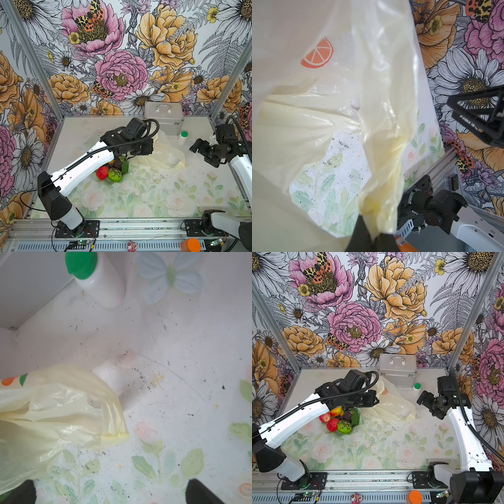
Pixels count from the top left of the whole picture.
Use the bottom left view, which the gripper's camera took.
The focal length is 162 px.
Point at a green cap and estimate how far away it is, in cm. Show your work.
Pixel: (81, 259)
Endpoints: (65, 260), (97, 260)
Size in the image = 97 - 65 = 32 px
Actual size ~ 4.0 cm
Distance = focal length * actual size / size in the image = 162 * 4.0 / 32 = 20.2 cm
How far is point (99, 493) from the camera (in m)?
0.35
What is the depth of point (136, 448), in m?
0.31
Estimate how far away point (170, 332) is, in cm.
26.4
